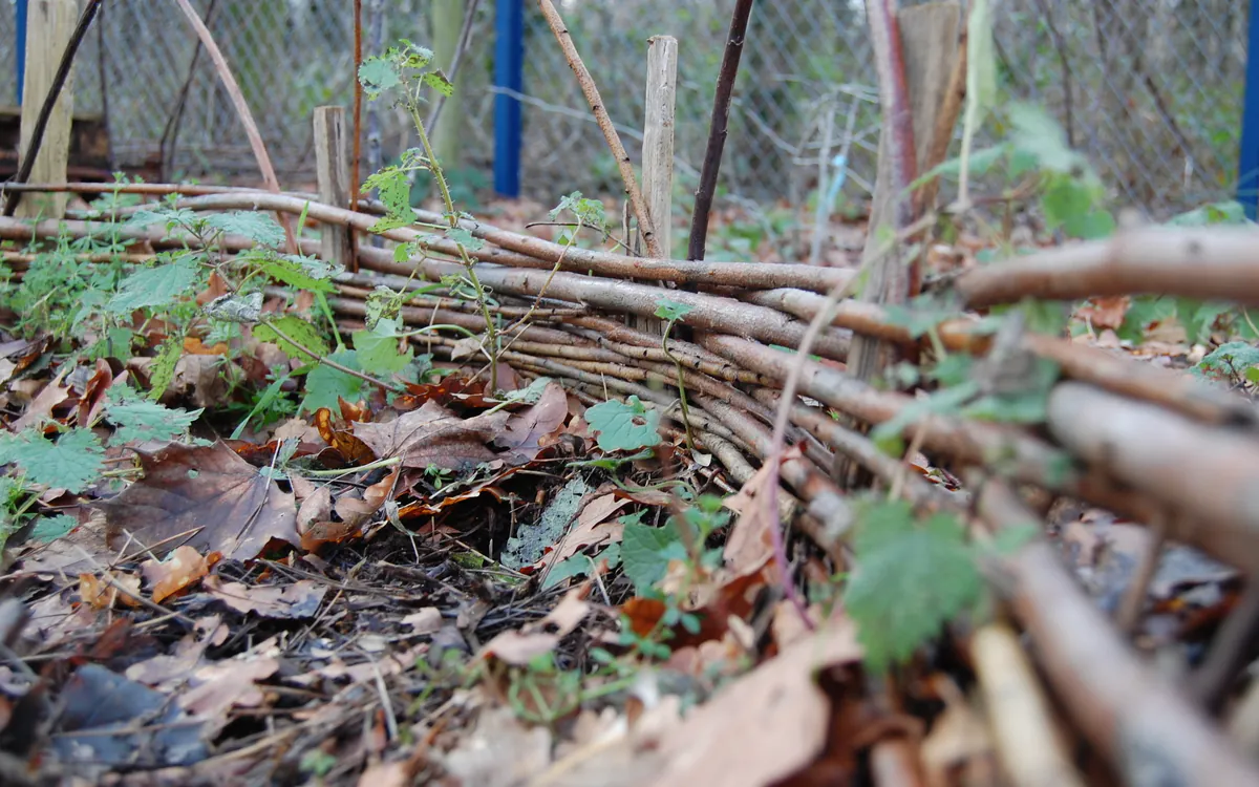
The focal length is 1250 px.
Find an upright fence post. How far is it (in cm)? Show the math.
Position in the image: (333, 181)
Edge pixels: (328, 107), (338, 264)
Size in the image = √((338 - 328)² + (264 - 107)²) = 157 px
Real size ≈ 19.3 cm
Depth = focal length · real size / size in the image = 1250 · 19.3 / 157 = 153.7 cm
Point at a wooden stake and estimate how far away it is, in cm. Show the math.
Position in the image: (657, 151)
Edge pixels: (653, 333), (662, 36)
Size in the image = √((662 - 653)² + (333 - 36)²) = 297 px
Real size ≈ 31.0 cm
Depth = focal length · real size / size in the image = 1250 · 31.0 / 297 = 130.5 cm
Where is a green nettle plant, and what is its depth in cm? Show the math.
Position in the image: (397, 177)
Edge pixels: (386, 49), (492, 389)
Size in the image = √((492 - 386)² + (389 - 49)²) = 356 px
Real size ≈ 35.9 cm
Depth = focal length · real size / size in the image = 1250 · 35.9 / 356 = 126.1 cm
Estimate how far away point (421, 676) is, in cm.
96.7
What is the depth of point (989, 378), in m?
0.792
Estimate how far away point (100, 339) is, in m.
1.474
